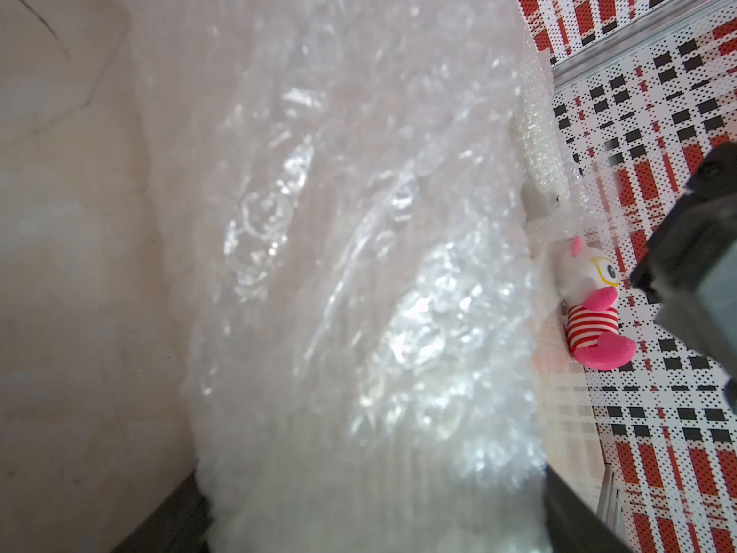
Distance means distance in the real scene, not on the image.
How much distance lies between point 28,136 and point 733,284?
0.168 meters

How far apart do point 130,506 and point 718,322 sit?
5.97 inches

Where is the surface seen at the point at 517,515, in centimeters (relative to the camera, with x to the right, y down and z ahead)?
(2.9, 4.4, 6.2)

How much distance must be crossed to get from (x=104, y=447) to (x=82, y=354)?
0.069 ft

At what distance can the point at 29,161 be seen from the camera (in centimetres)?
7.4

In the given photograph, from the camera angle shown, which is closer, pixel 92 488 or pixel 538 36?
pixel 92 488

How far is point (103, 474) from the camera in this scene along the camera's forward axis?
2.92 inches

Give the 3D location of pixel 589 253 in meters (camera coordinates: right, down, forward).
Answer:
(0.351, -0.035, 0.501)

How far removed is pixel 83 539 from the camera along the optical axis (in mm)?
70

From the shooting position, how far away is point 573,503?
67 mm

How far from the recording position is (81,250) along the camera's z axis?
7.8 centimetres

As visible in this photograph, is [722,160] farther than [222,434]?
Yes

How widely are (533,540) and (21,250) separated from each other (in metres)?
0.122

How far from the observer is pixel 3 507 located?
0.063 metres

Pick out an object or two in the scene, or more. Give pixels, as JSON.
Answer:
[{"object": "roll", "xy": [355, 287]}]

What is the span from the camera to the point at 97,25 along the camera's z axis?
0.292 feet

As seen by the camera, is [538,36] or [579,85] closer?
[538,36]

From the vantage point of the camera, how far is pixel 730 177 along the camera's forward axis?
12.3cm
